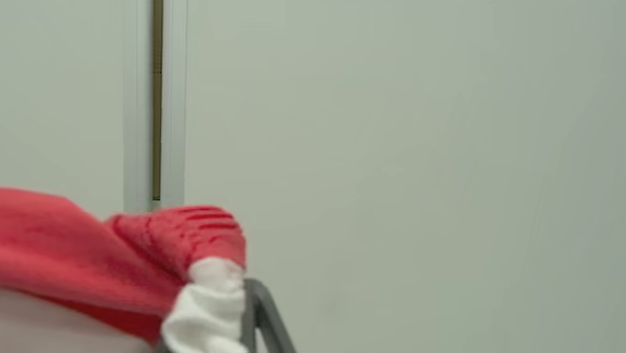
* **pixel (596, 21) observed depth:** 73 cm
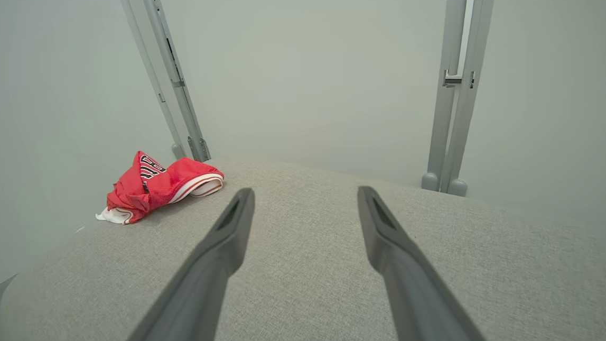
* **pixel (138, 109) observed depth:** 99 cm
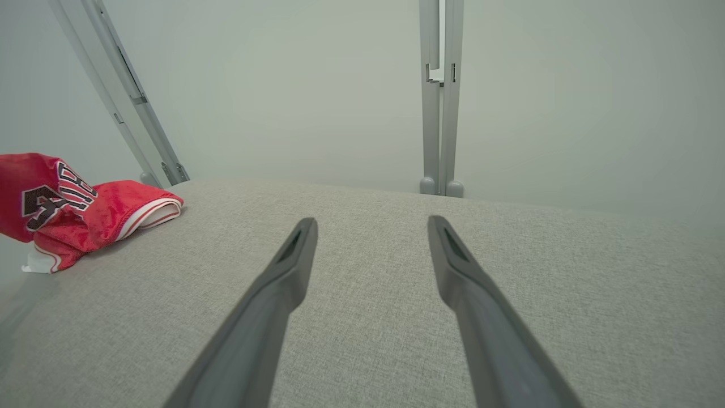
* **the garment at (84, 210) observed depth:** 38 cm
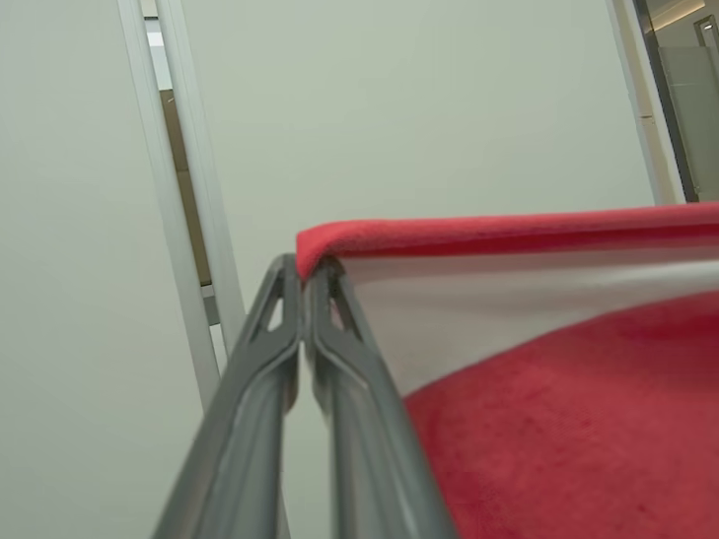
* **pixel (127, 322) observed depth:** 61 cm
